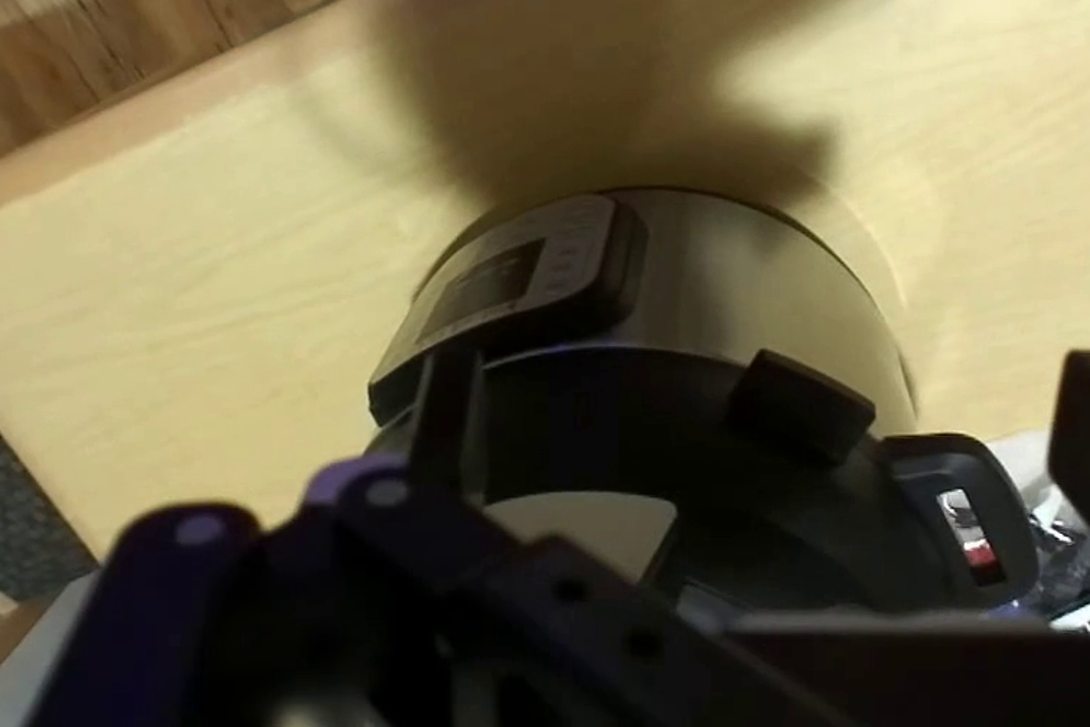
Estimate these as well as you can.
1. Distance of the handle from the lens? Measure in centimeters. Roughly is fine. Write numbers in words.
Thirty-nine centimetres
2. gripper aperture needed for the handle? Measure in centimeters. Roughly is fine. Write numbers in words.
Four centimetres
